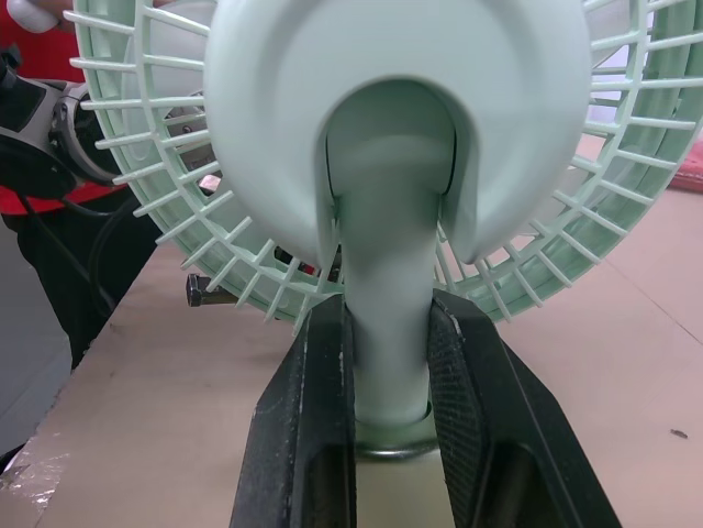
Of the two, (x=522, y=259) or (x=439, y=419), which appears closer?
(x=439, y=419)

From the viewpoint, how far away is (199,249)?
11.0 cm

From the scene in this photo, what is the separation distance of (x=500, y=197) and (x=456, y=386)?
0.03 meters

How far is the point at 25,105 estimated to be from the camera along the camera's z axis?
25.7 cm

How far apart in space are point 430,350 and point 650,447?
0.19 m

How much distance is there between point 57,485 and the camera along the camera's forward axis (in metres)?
0.20

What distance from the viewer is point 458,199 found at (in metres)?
0.07

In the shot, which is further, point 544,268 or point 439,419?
point 544,268

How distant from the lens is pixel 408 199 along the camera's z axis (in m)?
0.07

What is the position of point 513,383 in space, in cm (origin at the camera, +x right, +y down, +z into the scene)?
(2.4, 1.7, 6.4)

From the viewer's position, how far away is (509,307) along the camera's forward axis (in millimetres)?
113

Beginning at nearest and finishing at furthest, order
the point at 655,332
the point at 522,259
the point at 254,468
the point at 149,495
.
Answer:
1. the point at 254,468
2. the point at 522,259
3. the point at 149,495
4. the point at 655,332

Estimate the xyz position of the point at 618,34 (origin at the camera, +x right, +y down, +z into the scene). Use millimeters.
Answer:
(57, -49, 92)

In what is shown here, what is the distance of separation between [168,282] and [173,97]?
270 mm

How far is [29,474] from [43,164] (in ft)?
0.59

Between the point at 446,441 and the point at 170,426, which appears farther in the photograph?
the point at 170,426

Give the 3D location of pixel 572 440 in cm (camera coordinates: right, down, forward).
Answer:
(3.1, 2.5, 6.1)

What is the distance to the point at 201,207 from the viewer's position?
10.7 cm

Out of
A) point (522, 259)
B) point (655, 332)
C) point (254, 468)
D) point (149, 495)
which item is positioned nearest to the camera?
point (254, 468)

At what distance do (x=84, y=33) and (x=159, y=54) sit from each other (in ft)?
0.05

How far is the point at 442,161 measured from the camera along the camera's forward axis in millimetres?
66

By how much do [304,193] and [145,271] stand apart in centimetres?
34.3

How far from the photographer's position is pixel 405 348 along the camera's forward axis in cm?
8.7
